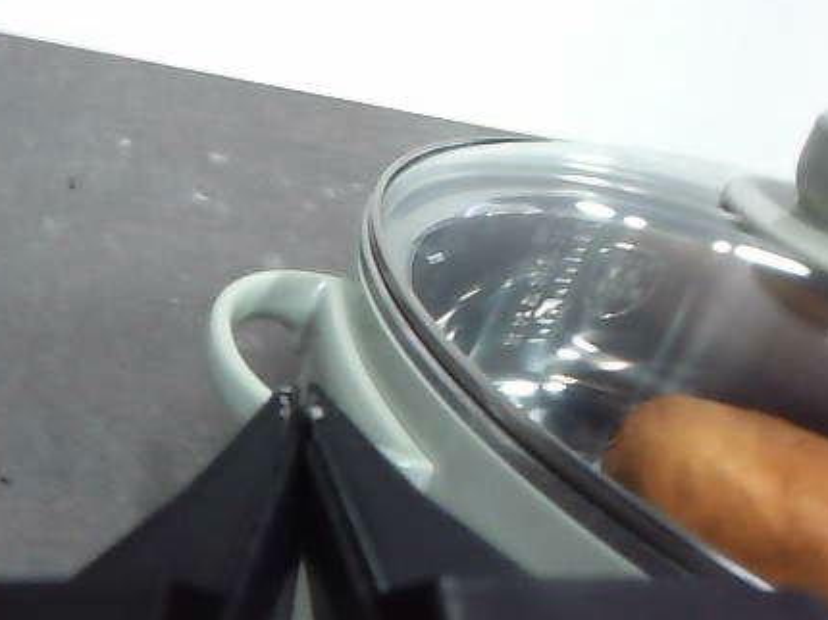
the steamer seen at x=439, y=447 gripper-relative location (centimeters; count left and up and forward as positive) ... [-3, -2, +3]
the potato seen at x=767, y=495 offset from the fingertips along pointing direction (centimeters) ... 8
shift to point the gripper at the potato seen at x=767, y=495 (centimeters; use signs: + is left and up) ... [-13, -8]
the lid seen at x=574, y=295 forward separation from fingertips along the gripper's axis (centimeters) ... 18
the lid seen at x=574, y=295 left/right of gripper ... right
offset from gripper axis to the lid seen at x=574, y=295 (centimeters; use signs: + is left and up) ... [-10, -6]
